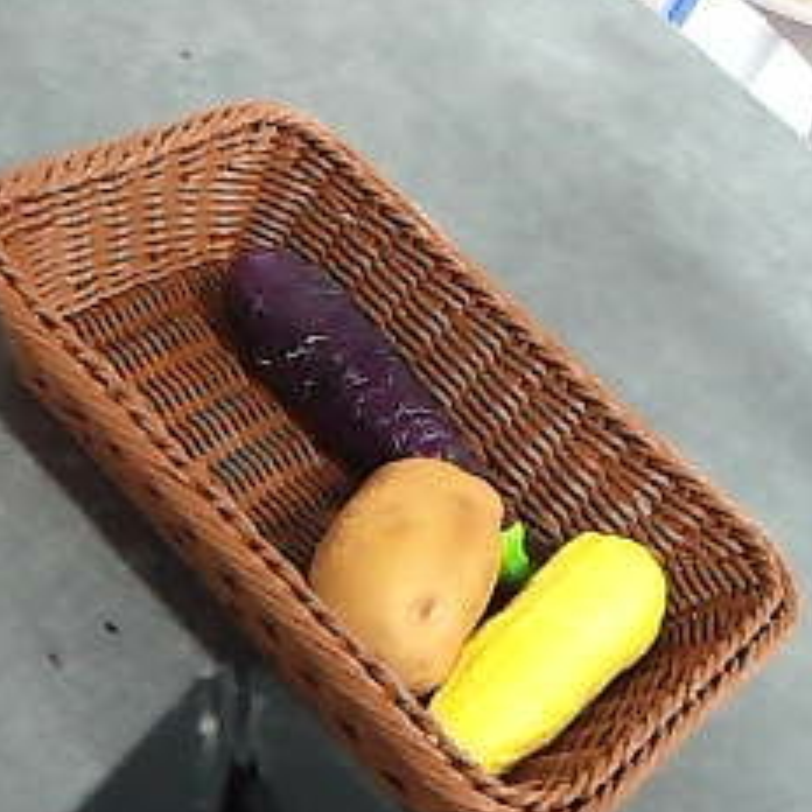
Operator: Sorting by position in the frame with the lowest in the image listed first, which of the brown potato or the eggplant comes first?
[A] the eggplant
[B] the brown potato
Robot: [B] the brown potato
Operator: Which is more likely to get stuck when fed through a small hole, the basket near column 103, row 246 or the brown potato?
[A] the brown potato
[B] the basket
Robot: [B] the basket
Operator: Should a claim that the basket near column 103, row 246 takes up less space than the brown potato be corrected?
[A] yes
[B] no
Robot: [A] yes
Operator: In image coordinates where y increases downward, which object has the smaller y value: the eggplant or the brown potato?
[A] the eggplant
[B] the brown potato
Robot: [A] the eggplant
